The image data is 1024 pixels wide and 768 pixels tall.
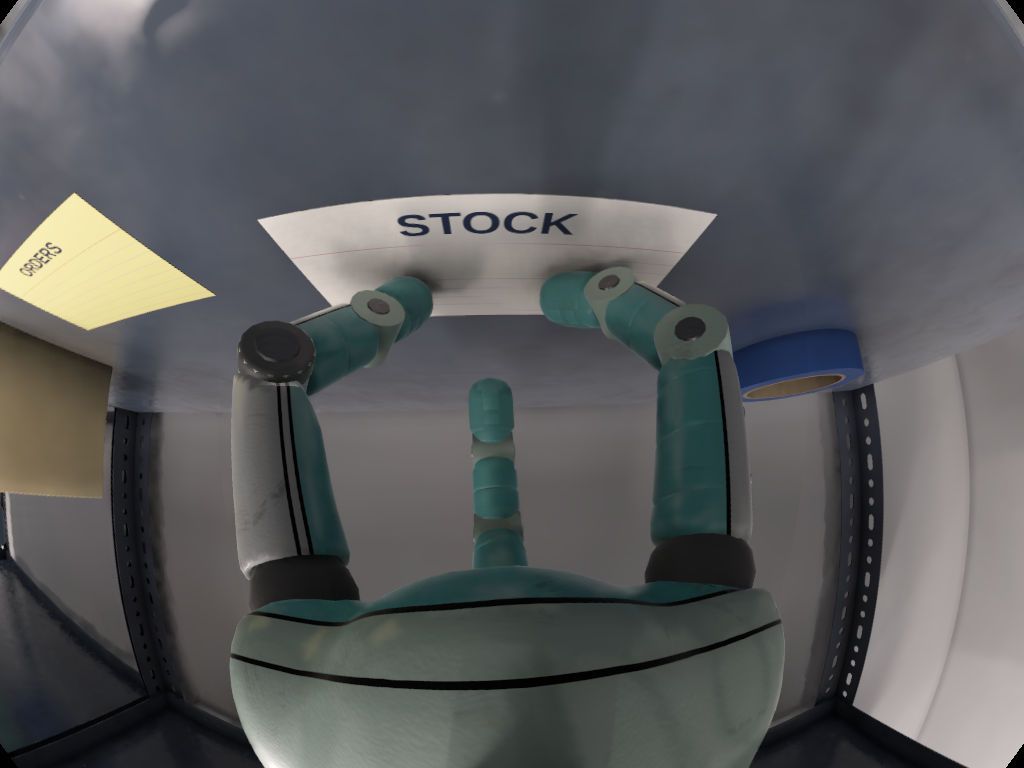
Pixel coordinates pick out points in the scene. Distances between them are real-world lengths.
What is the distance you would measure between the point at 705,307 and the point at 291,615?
0.313 feet

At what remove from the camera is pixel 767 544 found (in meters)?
0.394

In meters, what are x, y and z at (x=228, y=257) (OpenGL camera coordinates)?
(-0.092, 0.041, -0.094)

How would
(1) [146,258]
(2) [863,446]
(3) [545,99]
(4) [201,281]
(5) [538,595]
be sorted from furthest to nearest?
1. (2) [863,446]
2. (4) [201,281]
3. (1) [146,258]
4. (3) [545,99]
5. (5) [538,595]

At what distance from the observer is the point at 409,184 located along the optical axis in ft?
0.256

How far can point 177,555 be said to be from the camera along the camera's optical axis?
39.1 centimetres

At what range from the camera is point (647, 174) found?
0.248ft

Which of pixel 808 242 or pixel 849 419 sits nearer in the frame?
pixel 808 242

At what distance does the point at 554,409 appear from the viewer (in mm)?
439

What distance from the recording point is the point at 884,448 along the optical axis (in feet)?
1.358

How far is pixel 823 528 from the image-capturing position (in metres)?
0.393

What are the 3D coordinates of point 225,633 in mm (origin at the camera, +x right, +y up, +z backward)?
(-437, -380, -366)

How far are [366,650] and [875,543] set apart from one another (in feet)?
2.123

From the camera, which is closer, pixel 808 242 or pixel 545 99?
pixel 545 99

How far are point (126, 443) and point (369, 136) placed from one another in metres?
0.712

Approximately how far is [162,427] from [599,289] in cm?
70.2

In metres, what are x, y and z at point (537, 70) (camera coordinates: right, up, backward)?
(0.004, 0.054, -0.049)

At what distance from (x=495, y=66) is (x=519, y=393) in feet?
0.944

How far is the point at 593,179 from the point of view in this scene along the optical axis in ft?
0.258

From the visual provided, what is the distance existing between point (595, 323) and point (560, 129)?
6.0cm

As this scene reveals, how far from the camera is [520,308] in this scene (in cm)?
15.2

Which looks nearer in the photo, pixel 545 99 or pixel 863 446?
pixel 545 99

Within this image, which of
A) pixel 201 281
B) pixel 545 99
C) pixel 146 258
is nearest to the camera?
pixel 545 99
